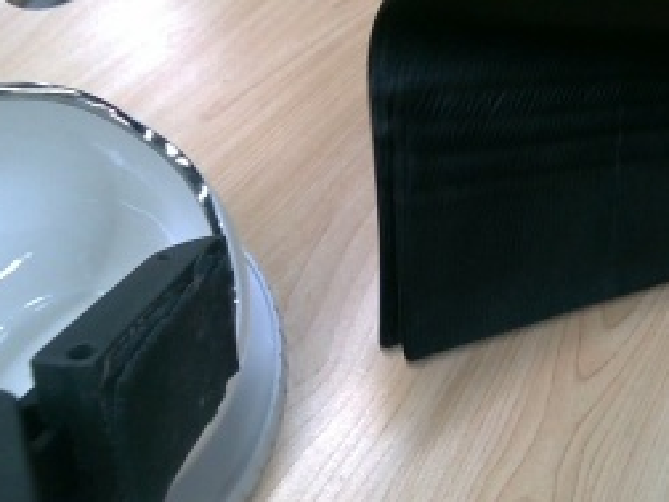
Is the wallet at x=561, y=192 nearer the camera than the surface at x=577, y=349, or is it the reverse?
The wallet at x=561, y=192
please estimate depth for the surface at x=184, y=3
[mm]
357 mm
Estimate the camera's range to the surface at x=303, y=317. [mm]
248 mm
The surface at x=285, y=474 and the surface at x=463, y=227: which of them is farther from the lens?
The surface at x=285, y=474
What is the distance between the camera and the surface at x=160, y=14 (mm)?
352 mm
